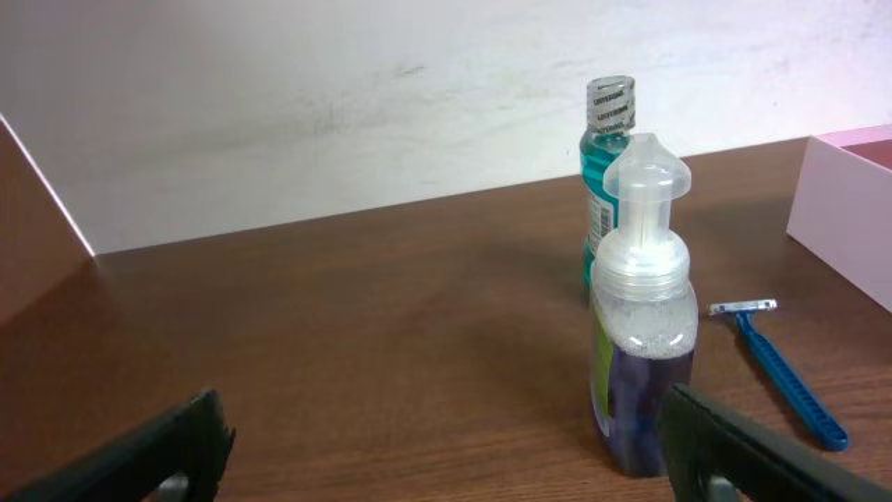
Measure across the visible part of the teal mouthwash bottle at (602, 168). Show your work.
Physical size ≈ 17.4 cm
Edge pixels: (587, 287), (614, 77)
Size in pixels = √((614 − 587)² + (287 − 77)²) = 212 px
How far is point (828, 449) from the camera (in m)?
0.238
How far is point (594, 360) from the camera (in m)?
0.251
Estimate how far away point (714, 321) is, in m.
0.329
